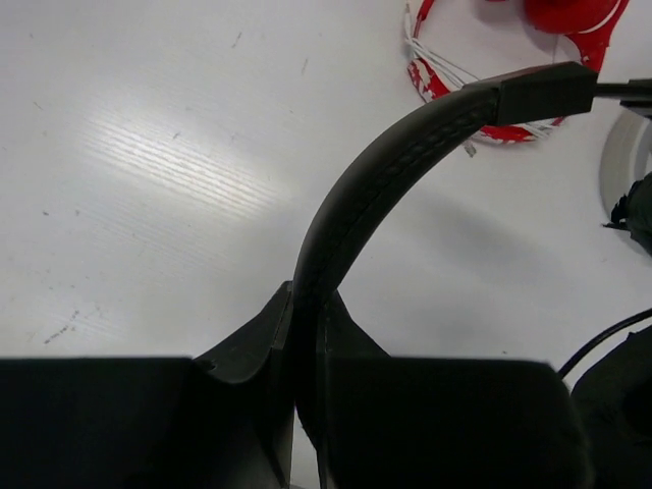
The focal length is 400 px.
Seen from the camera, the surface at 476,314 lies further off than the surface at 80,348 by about 55mm.
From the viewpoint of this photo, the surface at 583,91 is 96mm away.
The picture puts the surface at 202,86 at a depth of 357mm.
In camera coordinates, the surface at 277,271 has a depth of 379mm.
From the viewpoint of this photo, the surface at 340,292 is 390mm away.
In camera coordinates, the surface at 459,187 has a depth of 400mm.
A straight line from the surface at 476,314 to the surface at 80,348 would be 382mm long.
